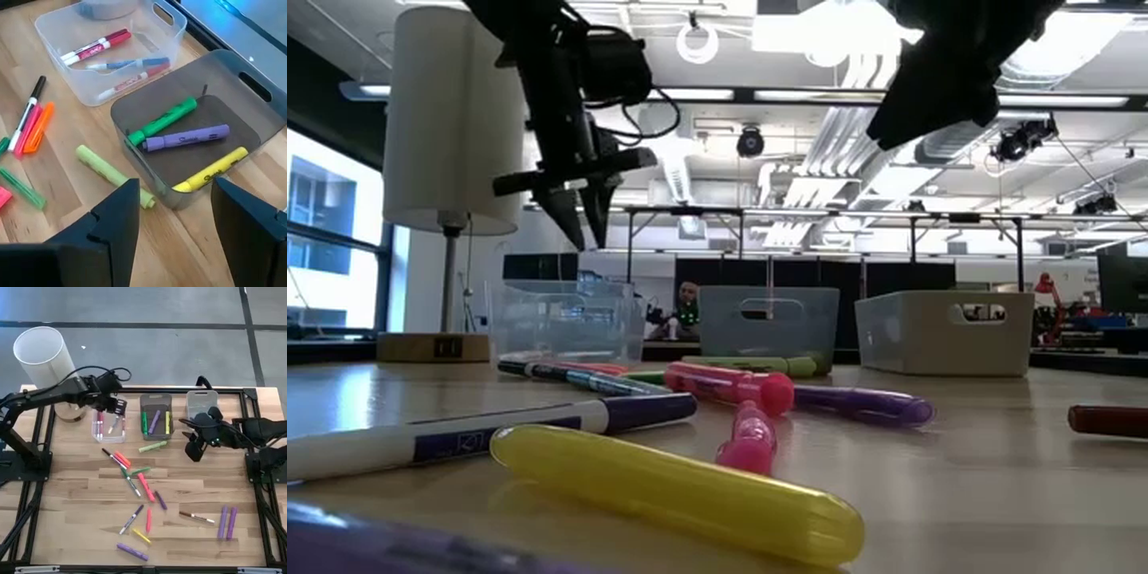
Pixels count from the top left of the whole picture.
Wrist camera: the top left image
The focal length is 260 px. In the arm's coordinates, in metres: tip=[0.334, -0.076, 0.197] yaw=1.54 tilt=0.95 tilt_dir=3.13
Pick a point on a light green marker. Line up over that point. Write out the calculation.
Light green marker: at (113, 175)
Going straight down, the gripper lands at: (167, 265)
Gap right in the image: about -0.065 m
Gap up in the image: about 0.100 m
Image right, in the arm's axes = (cos(yaw), sin(yaw)) = (cos(1.54), sin(1.54)) = (0.031, 1.000)
Image up, in the arm's axes = (-sin(yaw), cos(yaw)) = (-1.000, 0.031)
Move = gap right * image right + gap up * image up = -0.065 * (0.031, 1.000) + 0.100 * (-1.000, 0.031) = (-0.102, -0.062) m
New position = tip + move = (0.334, -0.076) + (-0.102, -0.062) = (0.232, -0.138) m
Length of the move = sqrt((-0.102)^2 + (-0.062)^2) = 0.119 m
Lined up before the move (within 0.02 m)? 0.119 >= 0.02, so no
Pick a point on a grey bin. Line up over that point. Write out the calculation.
Grey bin: at (245, 88)
Going straight down, the gripper lands at: (167, 265)
Gap right in the image: about 0.116 m
Gap up in the image: about 0.226 m
Image right, in the arm's axes = (cos(yaw), sin(yaw)) = (cos(1.54), sin(1.54)) = (0.031, 1.000)
Image up, in the arm's axes = (-sin(yaw), cos(yaw)) = (-1.000, 0.031)
Move = gap right * image right + gap up * image up = 0.116 * (0.031, 1.000) + 0.226 * (-1.000, 0.031) = (-0.222, 0.123) m
New position = tip + move = (0.334, -0.076) + (-0.222, 0.123) = (0.112, 0.047) m
Length of the move = sqrt((-0.222)^2 + 0.123^2) = 0.254 m
Lined up before the move (within 0.02 m)? 0.254 >= 0.02, so no
